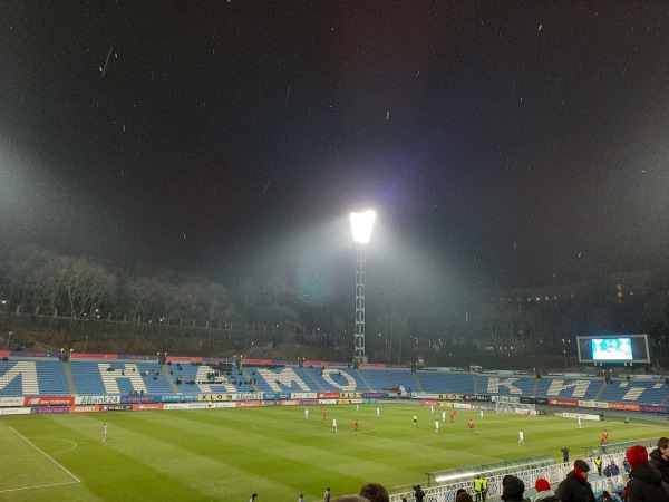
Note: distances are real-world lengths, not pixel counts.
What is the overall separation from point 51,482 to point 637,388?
7929cm

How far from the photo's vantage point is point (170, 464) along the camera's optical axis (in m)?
27.8

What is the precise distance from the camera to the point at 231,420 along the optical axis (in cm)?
5050

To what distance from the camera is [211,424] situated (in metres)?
46.5

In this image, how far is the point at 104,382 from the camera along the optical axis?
65.4m

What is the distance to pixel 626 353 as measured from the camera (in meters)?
69.8

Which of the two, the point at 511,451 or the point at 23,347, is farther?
the point at 23,347

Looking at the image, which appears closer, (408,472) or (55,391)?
(408,472)

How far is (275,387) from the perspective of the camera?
78.6 meters

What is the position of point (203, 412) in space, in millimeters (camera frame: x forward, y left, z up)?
(59312, 17226, -21185)

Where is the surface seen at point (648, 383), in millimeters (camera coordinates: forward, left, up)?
(71938, -50054, -21071)

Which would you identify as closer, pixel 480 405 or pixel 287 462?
pixel 287 462

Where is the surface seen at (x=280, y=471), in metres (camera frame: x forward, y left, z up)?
(27.08, 3.25, -13.22)

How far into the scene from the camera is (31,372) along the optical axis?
62.2m

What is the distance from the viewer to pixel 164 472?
2594 cm

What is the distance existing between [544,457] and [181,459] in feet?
72.9

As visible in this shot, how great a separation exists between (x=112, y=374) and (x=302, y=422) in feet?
116

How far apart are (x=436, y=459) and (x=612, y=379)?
6146 cm

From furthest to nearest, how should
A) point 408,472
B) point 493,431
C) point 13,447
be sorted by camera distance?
point 493,431 > point 13,447 > point 408,472

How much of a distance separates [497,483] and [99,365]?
65.9 metres

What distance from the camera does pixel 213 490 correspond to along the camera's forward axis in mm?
22594

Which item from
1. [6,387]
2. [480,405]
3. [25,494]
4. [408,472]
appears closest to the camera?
[25,494]

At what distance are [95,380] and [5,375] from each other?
35.4ft
